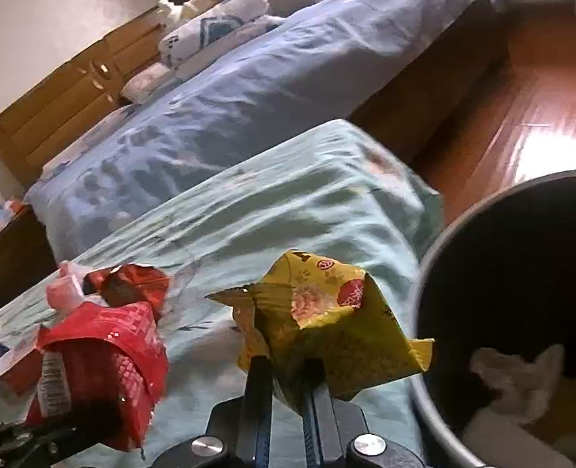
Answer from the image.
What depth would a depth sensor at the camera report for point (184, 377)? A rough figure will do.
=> 207 mm.
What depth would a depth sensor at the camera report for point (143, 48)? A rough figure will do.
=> 2260 mm.
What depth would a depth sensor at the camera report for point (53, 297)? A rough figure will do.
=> 316 mm.
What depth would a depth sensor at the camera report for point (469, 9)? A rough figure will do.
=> 1138 mm.
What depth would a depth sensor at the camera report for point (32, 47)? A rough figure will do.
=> 1860 mm.
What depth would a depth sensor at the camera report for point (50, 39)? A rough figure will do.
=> 1924 mm.
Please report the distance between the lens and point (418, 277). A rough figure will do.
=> 198 mm.
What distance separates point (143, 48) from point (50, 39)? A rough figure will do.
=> 618 mm.
